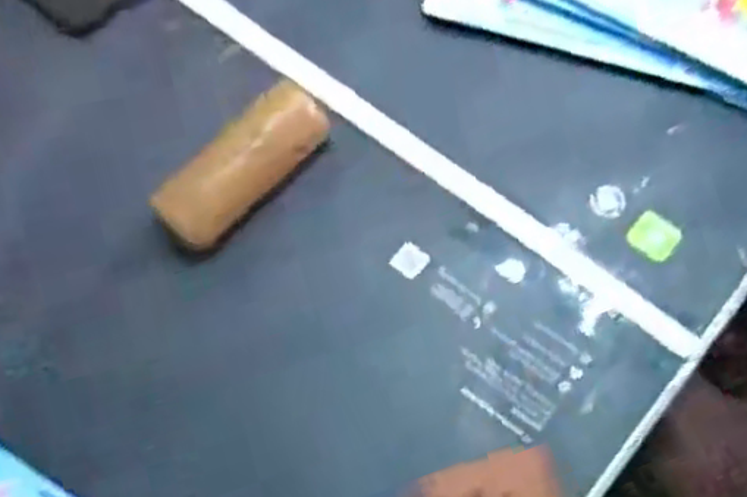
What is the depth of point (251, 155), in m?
0.51
